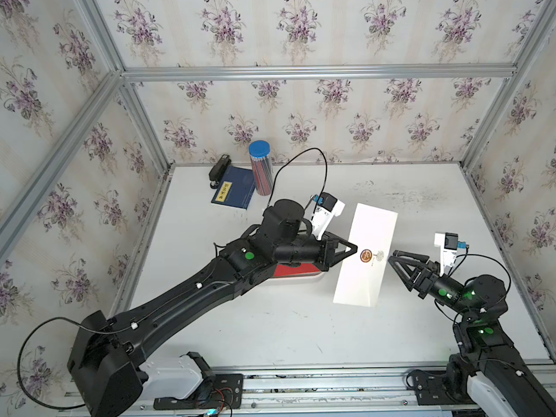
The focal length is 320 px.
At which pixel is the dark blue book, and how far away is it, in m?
(237, 185), 1.154 m
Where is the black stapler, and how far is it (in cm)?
(217, 171), 114.6 cm
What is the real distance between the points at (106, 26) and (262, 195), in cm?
65.8
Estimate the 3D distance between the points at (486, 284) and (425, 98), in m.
0.70
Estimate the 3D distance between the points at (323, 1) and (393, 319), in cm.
87.8
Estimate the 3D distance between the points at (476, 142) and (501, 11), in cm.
45.1
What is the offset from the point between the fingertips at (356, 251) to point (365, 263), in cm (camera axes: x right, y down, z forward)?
2.2, 3.0, 1.7
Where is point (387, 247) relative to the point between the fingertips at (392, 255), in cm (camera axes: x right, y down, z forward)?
-1.8, -2.3, -2.9
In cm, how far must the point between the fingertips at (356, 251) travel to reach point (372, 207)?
10.1
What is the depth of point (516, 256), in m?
1.02
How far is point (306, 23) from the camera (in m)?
0.89
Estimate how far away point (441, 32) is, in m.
0.91
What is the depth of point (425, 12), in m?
0.88
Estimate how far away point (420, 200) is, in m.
1.13
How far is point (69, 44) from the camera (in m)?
0.77
